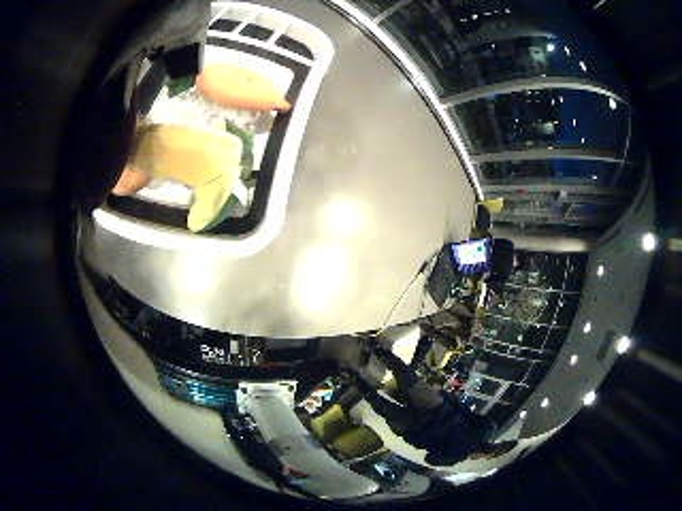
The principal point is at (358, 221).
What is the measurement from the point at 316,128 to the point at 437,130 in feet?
2.16

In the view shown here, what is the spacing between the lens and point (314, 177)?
32.5cm

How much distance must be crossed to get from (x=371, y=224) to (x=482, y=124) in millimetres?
3921

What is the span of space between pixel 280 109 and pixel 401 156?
41.0 cm

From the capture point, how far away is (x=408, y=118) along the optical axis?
0.53 meters

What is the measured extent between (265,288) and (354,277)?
221 millimetres

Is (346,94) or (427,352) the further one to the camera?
(427,352)

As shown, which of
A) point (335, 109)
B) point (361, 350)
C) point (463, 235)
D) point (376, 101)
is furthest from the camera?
point (361, 350)

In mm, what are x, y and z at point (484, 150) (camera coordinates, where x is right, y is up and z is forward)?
(2222, 1140, 2327)

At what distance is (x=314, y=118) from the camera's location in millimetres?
313

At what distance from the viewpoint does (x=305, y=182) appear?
12.35 inches

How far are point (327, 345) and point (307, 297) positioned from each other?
1.19 meters

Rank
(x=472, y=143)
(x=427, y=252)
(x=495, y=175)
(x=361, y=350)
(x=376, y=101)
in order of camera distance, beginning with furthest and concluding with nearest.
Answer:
1. (x=495, y=175)
2. (x=472, y=143)
3. (x=361, y=350)
4. (x=427, y=252)
5. (x=376, y=101)

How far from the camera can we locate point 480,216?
1.98 metres

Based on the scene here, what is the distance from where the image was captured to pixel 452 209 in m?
0.84

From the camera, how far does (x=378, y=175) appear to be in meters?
0.45

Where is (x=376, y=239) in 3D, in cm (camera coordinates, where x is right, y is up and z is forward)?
(4.0, -7.4, 45.0)

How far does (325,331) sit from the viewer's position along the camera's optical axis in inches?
13.61

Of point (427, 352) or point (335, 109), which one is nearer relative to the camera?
point (335, 109)

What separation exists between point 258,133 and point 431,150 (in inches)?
26.18

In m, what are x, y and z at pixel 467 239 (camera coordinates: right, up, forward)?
(0.825, -0.206, 1.103)

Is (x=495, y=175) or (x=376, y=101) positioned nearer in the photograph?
(x=376, y=101)

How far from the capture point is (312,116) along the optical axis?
30.9 centimetres
